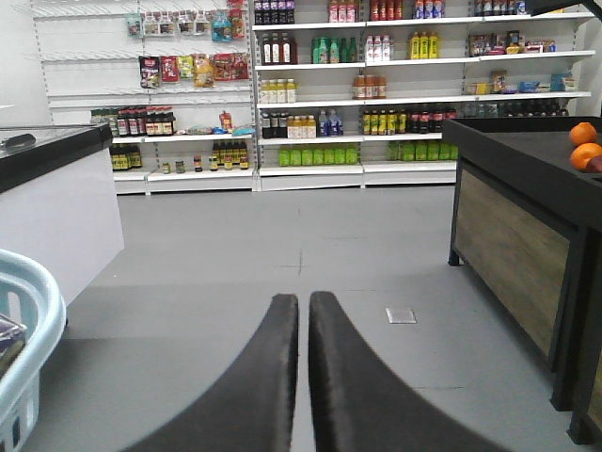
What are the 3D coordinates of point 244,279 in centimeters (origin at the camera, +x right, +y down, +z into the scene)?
(-27.5, 34.9, 235.8)

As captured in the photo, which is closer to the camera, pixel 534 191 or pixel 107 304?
pixel 534 191

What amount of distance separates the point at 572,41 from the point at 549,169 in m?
3.328

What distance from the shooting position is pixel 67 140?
1.493 meters

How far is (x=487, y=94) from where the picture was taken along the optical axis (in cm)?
392.6

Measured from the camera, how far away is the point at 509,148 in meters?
1.510

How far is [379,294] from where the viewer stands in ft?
7.101

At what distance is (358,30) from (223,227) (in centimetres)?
204.8

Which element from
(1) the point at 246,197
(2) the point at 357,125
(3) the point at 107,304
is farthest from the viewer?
(2) the point at 357,125

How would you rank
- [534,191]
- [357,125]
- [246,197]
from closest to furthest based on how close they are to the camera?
[534,191]
[246,197]
[357,125]

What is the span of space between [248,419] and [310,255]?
256.6 centimetres

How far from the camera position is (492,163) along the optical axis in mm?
1651

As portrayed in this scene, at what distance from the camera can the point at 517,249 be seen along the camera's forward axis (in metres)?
1.654

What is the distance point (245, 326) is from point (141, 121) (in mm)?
2599

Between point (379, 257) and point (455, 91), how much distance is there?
85.75 inches

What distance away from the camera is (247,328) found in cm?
191.8

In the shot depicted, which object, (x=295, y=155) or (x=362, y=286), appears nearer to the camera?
(x=362, y=286)

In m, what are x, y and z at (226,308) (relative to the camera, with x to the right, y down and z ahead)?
(-0.323, 0.439, 2.084)

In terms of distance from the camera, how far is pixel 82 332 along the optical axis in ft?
6.343

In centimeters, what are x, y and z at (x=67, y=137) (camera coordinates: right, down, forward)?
(-74.4, -23.7, 151.4)

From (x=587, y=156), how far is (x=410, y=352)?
88.4 cm

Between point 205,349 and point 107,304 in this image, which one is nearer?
point 205,349

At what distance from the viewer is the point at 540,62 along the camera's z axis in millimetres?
3962
